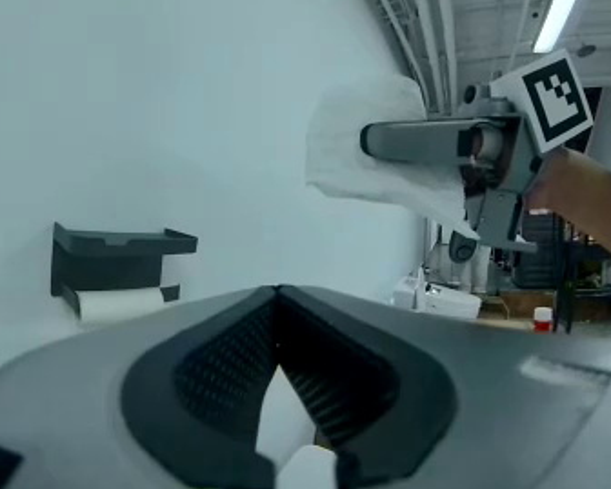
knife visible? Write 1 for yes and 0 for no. 0
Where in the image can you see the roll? (120, 308)
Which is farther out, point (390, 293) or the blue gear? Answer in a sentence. This photo doesn't show any blue gear.
